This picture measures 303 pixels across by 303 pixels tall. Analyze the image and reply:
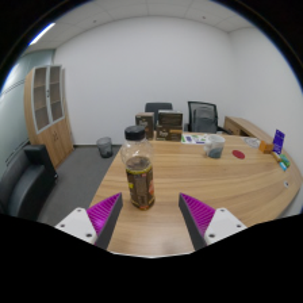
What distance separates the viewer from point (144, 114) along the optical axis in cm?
64.8

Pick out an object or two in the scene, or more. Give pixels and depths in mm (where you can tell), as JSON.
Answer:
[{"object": "wooden table", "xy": [203, 183], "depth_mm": 389}, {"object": "clear plastic bottle", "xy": [139, 180]}, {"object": "wooden cabinet", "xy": [51, 111]}, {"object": "small dark cup", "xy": [214, 149], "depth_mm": 505}, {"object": "brown box", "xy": [168, 127], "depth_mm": 647}, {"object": "dark armchair", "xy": [30, 183]}]

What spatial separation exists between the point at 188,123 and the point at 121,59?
144.6 cm

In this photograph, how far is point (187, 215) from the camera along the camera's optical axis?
0.344 feet

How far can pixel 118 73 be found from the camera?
4.922 ft

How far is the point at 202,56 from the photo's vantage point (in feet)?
4.143

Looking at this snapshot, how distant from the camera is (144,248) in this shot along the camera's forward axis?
0.673 feet

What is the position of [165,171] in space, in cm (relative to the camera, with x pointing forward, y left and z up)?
(46.0, -5.3, -8.0)

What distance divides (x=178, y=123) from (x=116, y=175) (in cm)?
41.7

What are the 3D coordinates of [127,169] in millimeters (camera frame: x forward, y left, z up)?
(248, 52, -40)

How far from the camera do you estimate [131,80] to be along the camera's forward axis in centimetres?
156.1

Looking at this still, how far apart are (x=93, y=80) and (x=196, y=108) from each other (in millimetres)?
1674

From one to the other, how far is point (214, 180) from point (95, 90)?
2.054m

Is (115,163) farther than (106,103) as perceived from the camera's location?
No

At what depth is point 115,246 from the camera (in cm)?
20.2

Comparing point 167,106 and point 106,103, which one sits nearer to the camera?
point 167,106

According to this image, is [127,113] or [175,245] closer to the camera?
[175,245]

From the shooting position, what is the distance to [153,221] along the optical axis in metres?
0.277
